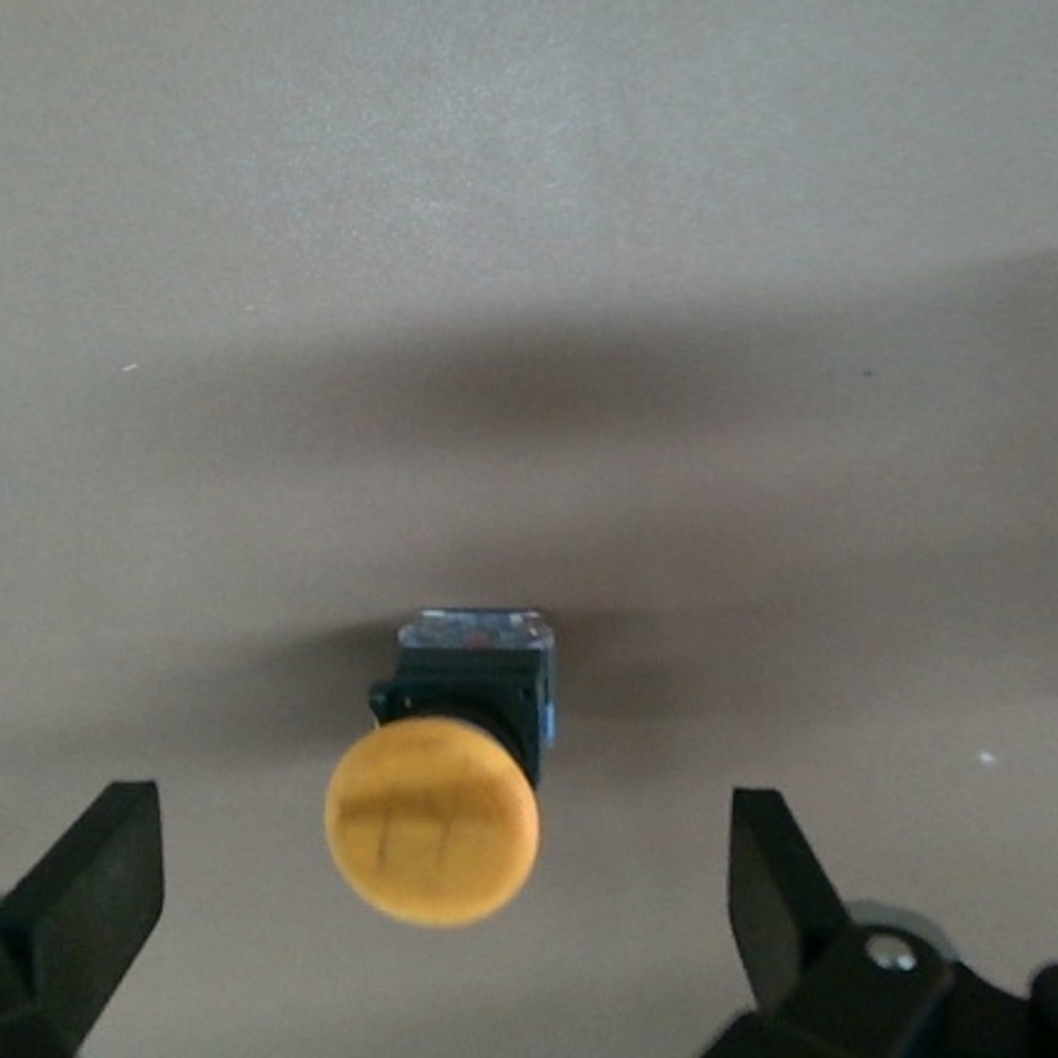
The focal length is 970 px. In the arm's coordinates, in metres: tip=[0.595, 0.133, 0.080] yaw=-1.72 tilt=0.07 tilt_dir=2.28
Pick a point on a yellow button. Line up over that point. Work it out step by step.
Yellow button: at (431, 819)
Where the gripper would land: (459, 792)
Offset right in the image ≈ -0.005 m
Offset up in the image ≈ -0.005 m
Image right, in the arm's axes = (cos(yaw), sin(yaw)) = (cos(-1.72), sin(-1.72)) = (-0.149, -0.989)
Image up, in the arm's axes = (-sin(yaw), cos(yaw)) = (0.989, -0.149)
Move = offset right · image right + offset up · image up = -0.005 · (-0.149, -0.989) + (-0.005) · (0.989, -0.149) = (-0.004, 0.006) m
Target = tip + move = (0.595, 0.133) + (-0.004, 0.006) = (0.591, 0.139) m
Length of the move = √((-0.004)² + 0.006²) = 0.007 m
Lined up before moving (within 0.02 m)? 0.007 < 0.02, so yes
